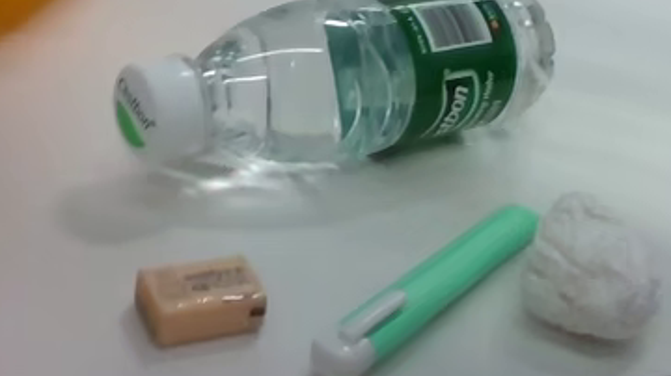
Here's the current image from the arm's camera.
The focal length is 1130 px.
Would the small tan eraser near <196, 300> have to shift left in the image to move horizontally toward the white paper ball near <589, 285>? No.
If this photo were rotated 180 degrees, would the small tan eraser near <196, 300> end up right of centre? Yes.
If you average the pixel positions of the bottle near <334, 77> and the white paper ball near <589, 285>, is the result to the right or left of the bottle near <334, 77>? Right.
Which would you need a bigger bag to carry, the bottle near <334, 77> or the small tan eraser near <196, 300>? The bottle.
